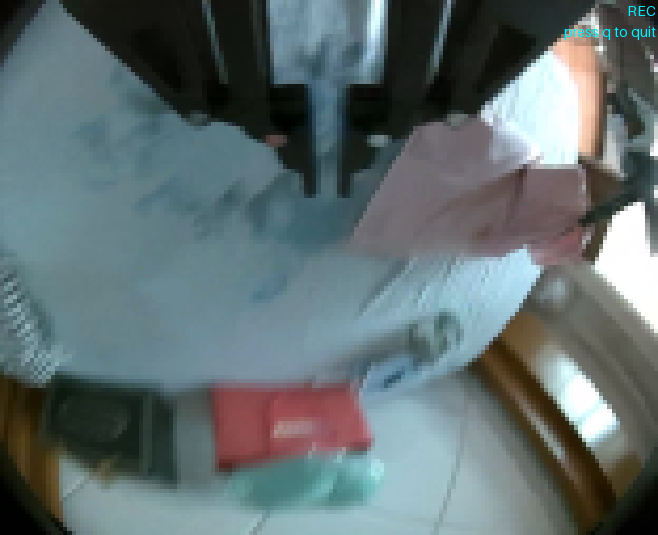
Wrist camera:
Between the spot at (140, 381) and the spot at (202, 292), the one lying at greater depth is the spot at (140, 381).
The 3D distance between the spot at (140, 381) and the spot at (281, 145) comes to 46.5 cm.
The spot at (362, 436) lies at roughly 37.1 cm from the camera.
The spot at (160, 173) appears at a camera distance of 18.4 cm.
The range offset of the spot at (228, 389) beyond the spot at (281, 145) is 28.3 cm.
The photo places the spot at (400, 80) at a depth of 5.3 cm.
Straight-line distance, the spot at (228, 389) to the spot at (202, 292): 21.7 cm.
